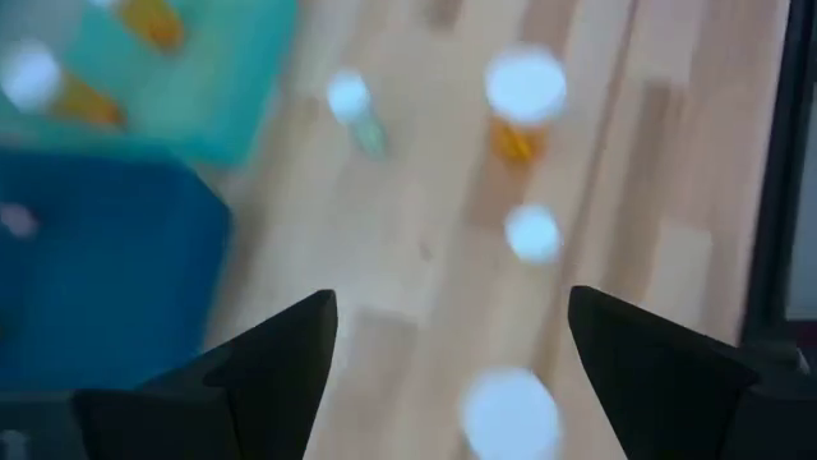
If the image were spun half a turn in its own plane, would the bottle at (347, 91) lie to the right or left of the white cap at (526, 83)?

Right

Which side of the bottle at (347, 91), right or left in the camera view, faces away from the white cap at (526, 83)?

Left

